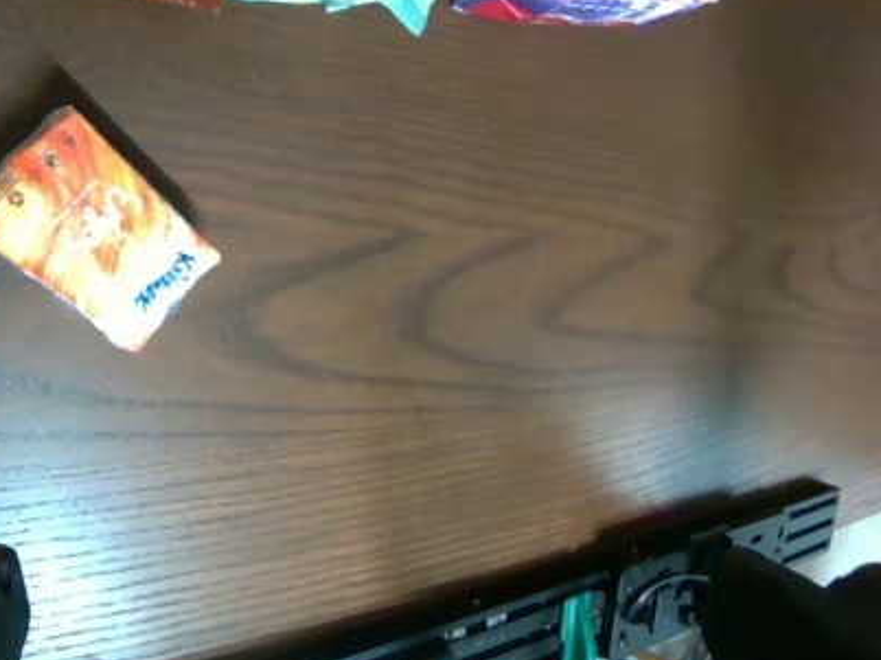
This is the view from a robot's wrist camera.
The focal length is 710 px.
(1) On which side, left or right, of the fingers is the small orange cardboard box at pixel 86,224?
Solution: Left
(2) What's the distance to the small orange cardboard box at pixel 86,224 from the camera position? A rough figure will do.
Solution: 237 mm
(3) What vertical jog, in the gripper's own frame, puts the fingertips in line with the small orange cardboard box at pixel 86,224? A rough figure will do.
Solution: Up 1 mm
